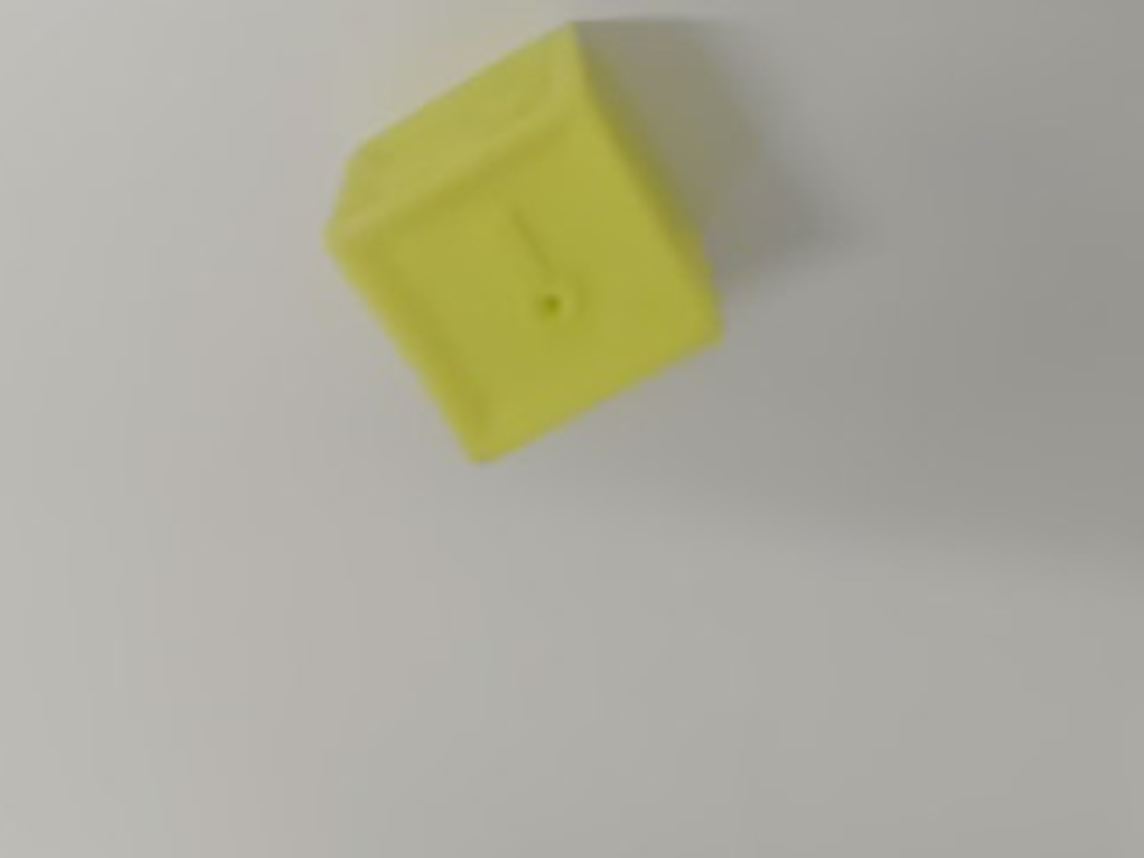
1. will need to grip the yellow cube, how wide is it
5.6 cm
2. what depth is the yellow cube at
31.3 cm
